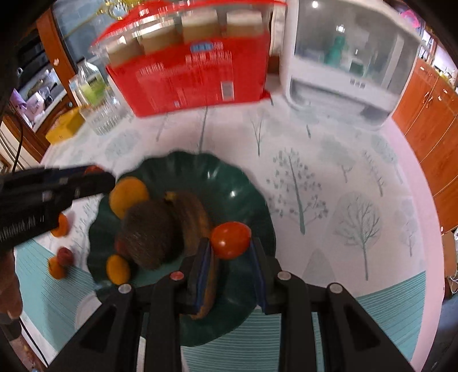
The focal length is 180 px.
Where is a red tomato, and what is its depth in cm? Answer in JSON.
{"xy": [230, 239], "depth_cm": 11.3}
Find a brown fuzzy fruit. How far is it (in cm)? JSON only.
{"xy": [151, 237], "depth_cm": 15.0}
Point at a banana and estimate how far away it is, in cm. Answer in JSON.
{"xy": [197, 220], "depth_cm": 17.0}
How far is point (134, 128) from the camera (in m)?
0.308
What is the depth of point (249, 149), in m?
0.257
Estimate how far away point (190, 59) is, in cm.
20.6
